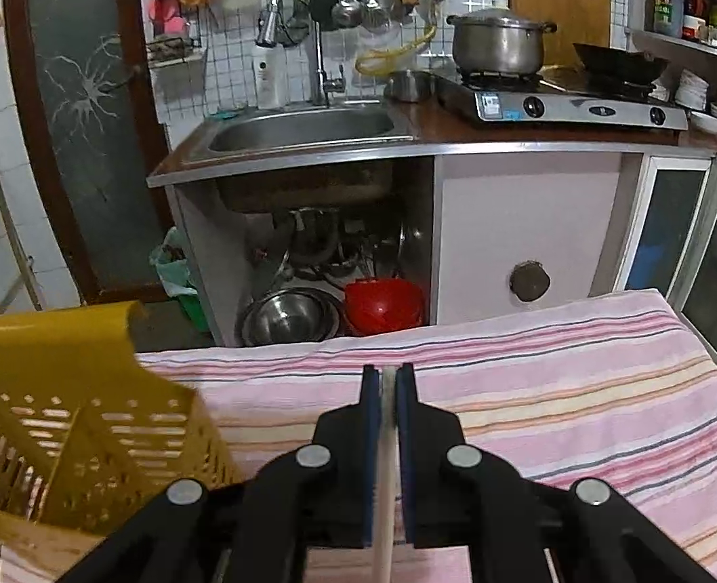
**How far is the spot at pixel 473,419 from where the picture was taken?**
About 27.8 centimeters from the camera.

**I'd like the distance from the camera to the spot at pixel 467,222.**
That's 96.3 centimeters.

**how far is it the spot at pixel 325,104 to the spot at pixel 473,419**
Best guess: 111.7 centimeters.

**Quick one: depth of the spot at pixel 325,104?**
I'd say 116.6 centimeters.

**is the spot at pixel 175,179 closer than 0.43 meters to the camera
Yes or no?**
No.

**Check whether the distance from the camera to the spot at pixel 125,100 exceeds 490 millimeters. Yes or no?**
Yes.

